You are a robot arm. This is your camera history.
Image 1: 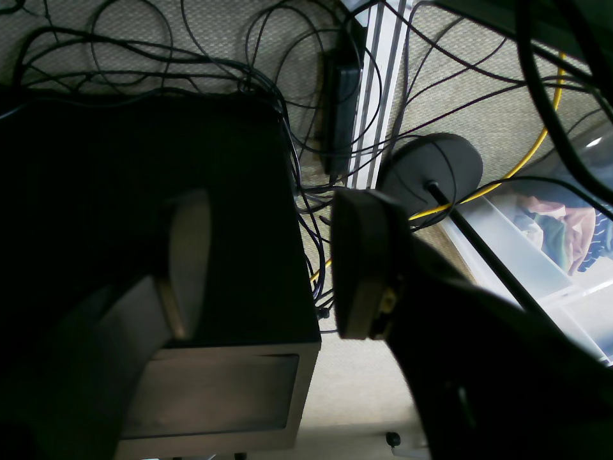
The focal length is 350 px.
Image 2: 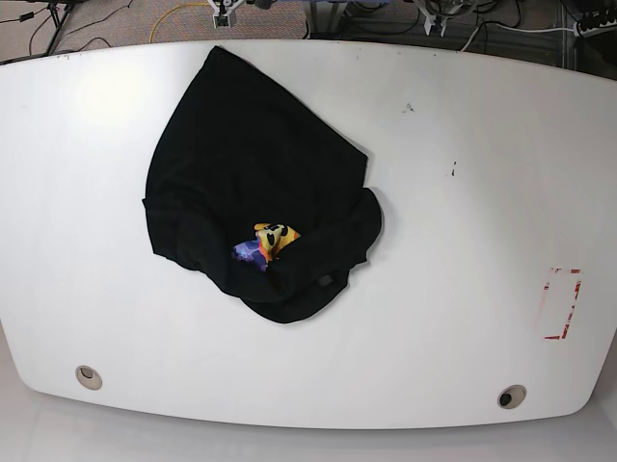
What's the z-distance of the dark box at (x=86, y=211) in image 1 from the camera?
31.6 cm

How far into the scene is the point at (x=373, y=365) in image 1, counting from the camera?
120.8 cm

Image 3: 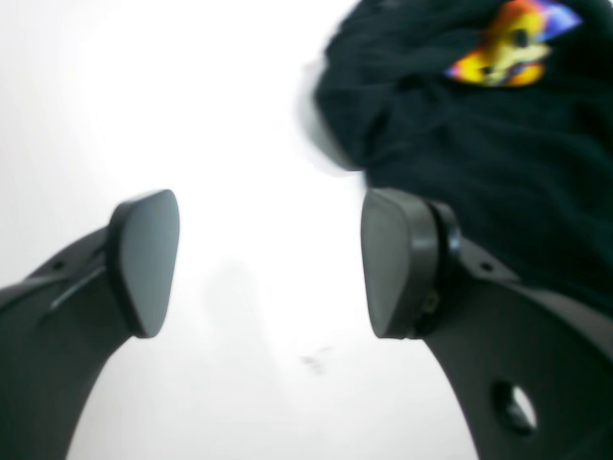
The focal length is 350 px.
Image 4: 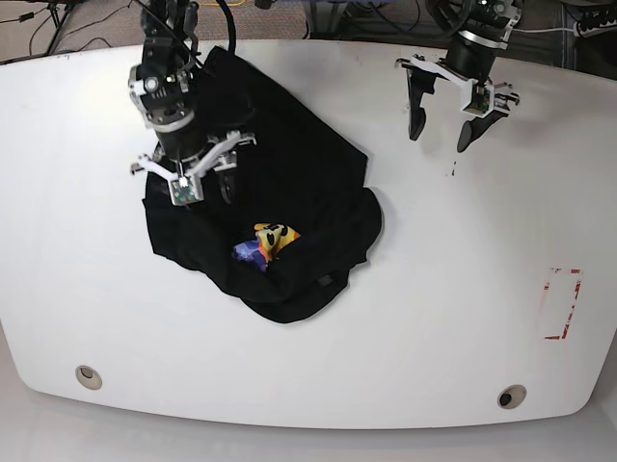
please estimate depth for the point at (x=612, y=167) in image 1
77.4 cm

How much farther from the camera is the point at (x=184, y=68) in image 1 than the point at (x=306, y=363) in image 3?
32.2 cm

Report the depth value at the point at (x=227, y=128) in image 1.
46.5 cm

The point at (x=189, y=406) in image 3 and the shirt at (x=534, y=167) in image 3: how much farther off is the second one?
9.0 cm

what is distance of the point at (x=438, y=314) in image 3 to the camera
8.6 cm

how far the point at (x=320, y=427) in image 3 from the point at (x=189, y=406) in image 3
7.2 cm

